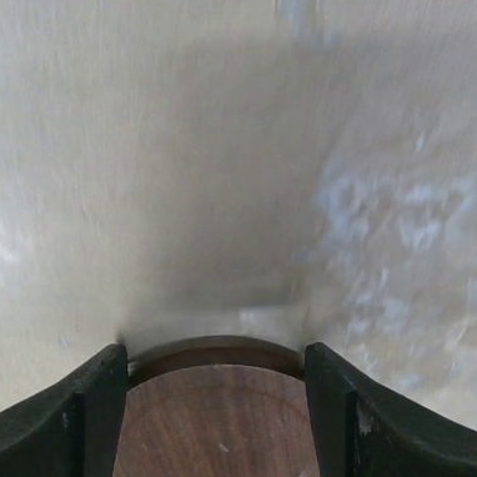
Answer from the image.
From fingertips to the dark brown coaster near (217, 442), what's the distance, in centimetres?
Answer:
3.9cm
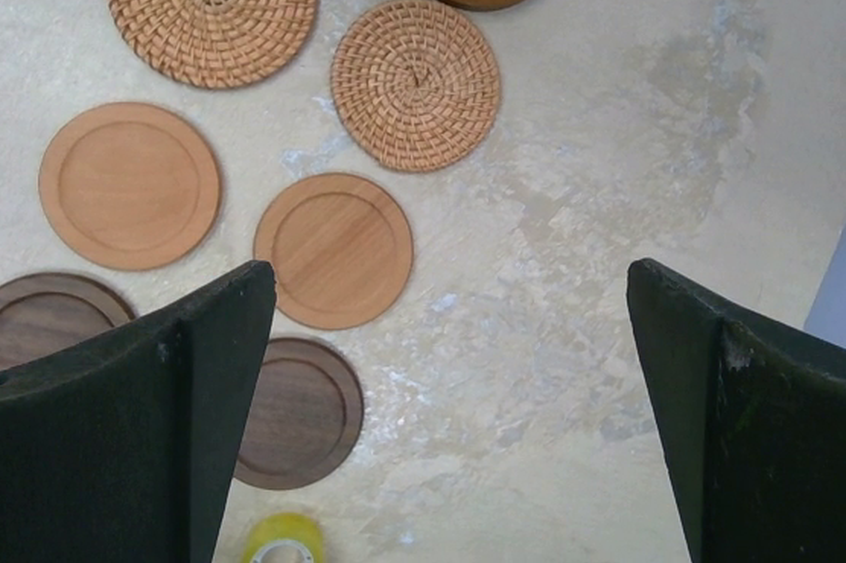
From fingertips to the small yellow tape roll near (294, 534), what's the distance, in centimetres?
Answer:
27.2cm
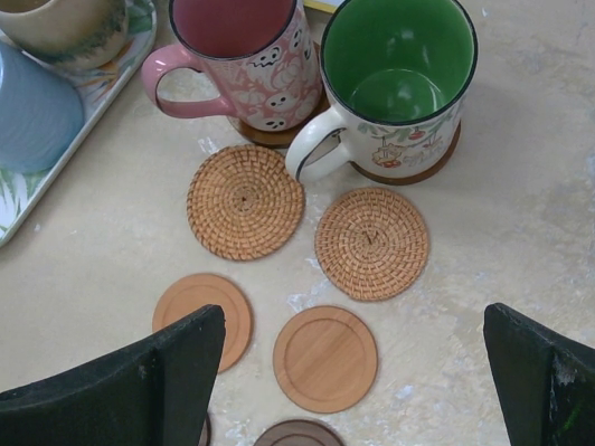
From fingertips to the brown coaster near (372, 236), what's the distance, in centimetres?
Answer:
23.7cm
